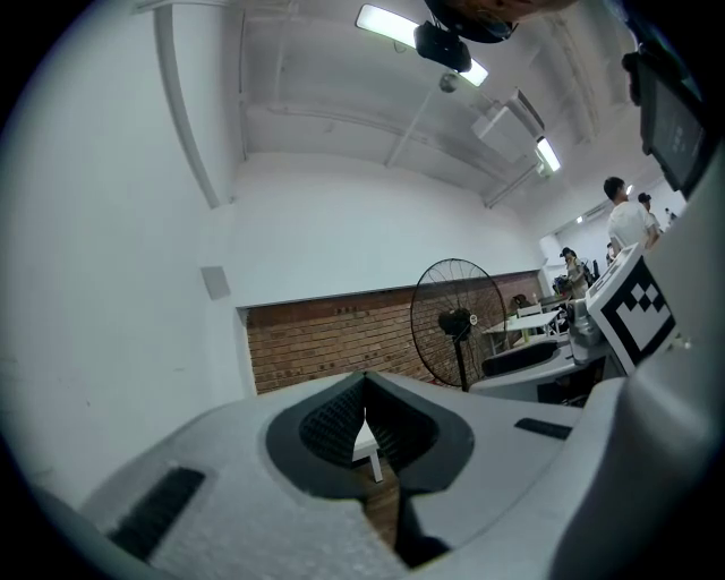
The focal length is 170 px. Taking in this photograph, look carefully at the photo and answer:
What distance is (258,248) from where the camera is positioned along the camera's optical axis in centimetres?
116.2

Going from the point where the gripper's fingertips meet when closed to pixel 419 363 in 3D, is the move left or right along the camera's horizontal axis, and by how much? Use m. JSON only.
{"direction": "right", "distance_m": 0.524}

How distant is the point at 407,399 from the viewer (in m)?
0.07

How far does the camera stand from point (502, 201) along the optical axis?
10.039 feet

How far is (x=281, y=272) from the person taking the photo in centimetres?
117.8

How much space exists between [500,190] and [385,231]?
3.29 metres

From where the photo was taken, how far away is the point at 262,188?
1313 millimetres

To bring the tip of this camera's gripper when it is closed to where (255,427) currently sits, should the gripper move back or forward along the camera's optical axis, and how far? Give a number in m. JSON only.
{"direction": "back", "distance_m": 0.062}

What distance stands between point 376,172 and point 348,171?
39.1 cm

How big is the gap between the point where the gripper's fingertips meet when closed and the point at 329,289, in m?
1.19

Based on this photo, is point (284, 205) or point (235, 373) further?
point (284, 205)

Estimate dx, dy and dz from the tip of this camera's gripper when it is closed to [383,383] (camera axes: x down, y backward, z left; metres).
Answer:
(0.001, 0.020, -0.004)

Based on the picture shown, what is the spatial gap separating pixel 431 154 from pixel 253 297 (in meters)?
2.77

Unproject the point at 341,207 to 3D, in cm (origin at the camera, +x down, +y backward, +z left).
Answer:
(-77.7, -153.2, 20.3)

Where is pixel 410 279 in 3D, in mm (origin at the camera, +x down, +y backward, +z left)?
(-92, -1553, -445)

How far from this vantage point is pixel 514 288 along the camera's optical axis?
2.49m

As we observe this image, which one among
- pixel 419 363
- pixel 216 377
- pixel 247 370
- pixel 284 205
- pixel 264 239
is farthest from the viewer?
pixel 419 363

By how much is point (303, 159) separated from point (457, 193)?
245.6 cm

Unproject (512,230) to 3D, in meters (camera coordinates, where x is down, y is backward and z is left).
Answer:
(-1.323, -3.009, -3.376)

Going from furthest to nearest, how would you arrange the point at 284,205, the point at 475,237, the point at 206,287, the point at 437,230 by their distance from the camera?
the point at 475,237, the point at 437,230, the point at 284,205, the point at 206,287

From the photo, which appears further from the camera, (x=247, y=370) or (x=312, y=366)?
(x=312, y=366)

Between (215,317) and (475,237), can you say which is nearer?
(215,317)

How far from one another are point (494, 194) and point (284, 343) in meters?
4.49

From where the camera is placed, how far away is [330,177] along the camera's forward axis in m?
1.61

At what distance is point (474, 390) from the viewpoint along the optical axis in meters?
0.13

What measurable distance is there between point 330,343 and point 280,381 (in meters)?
0.47

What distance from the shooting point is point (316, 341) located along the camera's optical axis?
1.27 m
